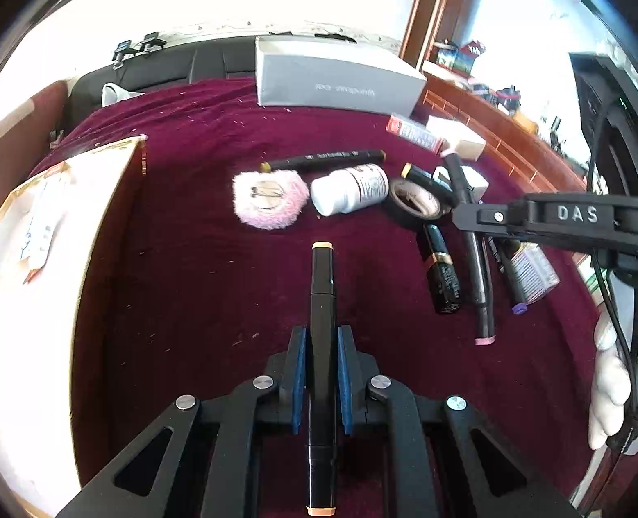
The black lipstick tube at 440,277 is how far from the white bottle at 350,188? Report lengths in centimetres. Measured point to point, the white bottle at 350,188 and the black lipstick tube at 440,277 are 9.4 cm apart.
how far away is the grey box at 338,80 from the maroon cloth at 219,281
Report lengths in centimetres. In the real scene, the maroon cloth at 219,281 and the grey box at 338,80 are separated by 36.4 cm, point to point.
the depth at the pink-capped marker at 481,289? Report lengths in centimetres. The distance between the camera and the pink-capped marker at 481,289 comes out to 14.8 cm.
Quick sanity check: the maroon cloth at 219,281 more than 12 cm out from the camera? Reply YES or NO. YES.
